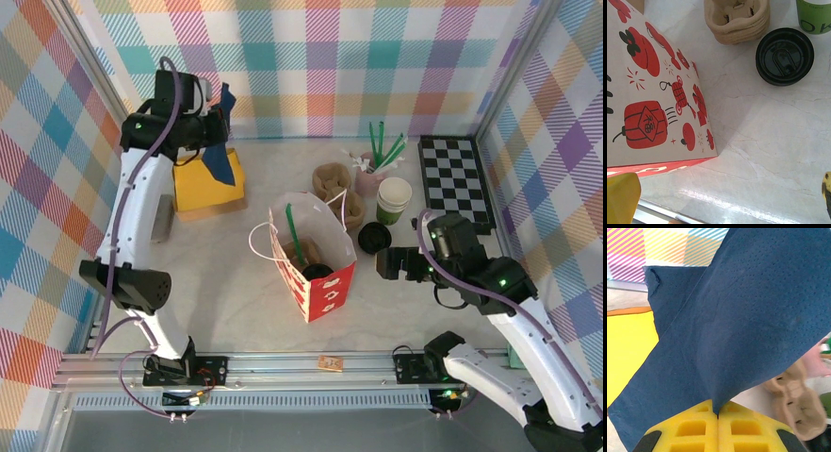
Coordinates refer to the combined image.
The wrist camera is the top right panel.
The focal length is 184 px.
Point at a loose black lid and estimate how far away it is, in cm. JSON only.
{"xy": [784, 56], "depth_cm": 30.8}
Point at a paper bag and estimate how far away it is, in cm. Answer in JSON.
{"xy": [636, 93], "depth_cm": 16.5}
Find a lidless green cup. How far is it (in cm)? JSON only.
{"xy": [822, 16], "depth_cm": 25.9}
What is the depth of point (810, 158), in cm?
29.3
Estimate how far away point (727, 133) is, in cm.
34.6
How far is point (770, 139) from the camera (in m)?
0.318
